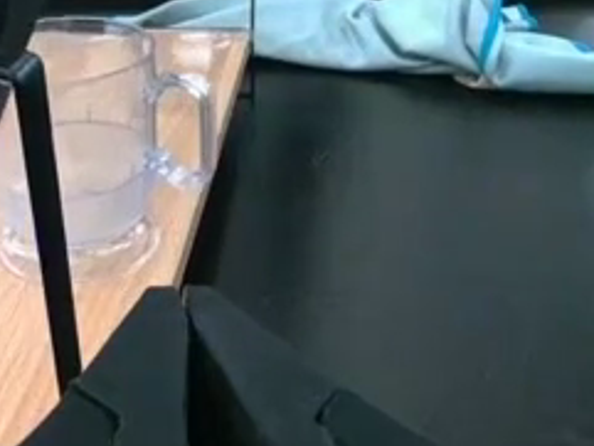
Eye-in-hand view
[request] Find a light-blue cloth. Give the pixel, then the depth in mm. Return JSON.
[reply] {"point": [398, 20], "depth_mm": 597}
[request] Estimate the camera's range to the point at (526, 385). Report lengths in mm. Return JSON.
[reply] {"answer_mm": 328}
